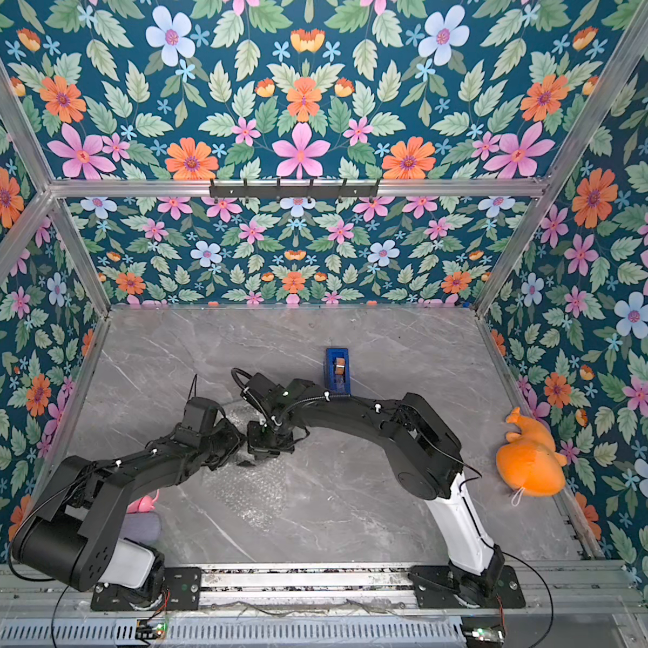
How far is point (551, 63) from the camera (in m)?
0.77
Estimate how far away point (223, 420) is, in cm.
84.1
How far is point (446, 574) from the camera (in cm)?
76.2
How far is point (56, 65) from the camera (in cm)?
76.5
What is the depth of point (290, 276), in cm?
117.6
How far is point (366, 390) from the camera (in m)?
1.04
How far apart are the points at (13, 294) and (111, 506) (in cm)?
63.4
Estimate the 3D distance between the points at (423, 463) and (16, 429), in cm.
84.2
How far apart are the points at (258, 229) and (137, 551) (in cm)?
78.6
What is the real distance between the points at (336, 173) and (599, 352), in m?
0.70
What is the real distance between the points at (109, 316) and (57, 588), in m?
0.74
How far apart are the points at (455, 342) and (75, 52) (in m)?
1.12
